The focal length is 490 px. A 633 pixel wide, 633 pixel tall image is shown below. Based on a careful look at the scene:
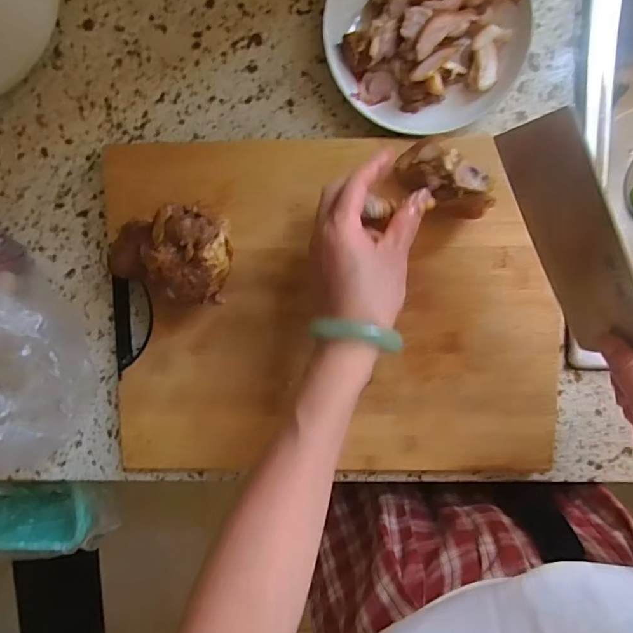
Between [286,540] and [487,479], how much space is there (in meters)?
0.245

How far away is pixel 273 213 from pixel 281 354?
0.122 m

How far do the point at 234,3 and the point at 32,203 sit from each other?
0.256 metres

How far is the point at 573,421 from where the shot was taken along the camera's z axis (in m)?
0.448

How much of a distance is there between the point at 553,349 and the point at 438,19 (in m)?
0.288

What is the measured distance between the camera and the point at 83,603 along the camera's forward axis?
131.9cm

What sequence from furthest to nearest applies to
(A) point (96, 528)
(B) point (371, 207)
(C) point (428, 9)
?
(A) point (96, 528) > (C) point (428, 9) > (B) point (371, 207)

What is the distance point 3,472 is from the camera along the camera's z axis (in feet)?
1.614

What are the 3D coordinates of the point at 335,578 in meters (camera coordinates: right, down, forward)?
(0.019, 0.262, 0.474)

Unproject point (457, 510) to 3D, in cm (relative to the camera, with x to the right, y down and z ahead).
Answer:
(13.1, 18.1, 43.9)

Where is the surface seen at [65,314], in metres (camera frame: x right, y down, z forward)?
(-0.238, -0.001, 0.475)

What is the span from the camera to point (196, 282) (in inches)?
15.37

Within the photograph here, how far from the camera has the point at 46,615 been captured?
51.82 inches

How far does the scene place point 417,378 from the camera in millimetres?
432

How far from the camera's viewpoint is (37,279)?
47.2cm

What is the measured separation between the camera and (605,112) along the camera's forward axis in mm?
436

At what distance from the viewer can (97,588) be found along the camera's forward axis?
132.9 centimetres

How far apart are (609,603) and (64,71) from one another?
0.574 meters

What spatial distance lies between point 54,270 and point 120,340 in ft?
0.305

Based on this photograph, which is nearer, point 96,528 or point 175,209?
point 175,209

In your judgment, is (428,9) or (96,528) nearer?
(428,9)

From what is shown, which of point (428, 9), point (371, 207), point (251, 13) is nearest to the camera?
point (371, 207)

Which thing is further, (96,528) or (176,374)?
(96,528)
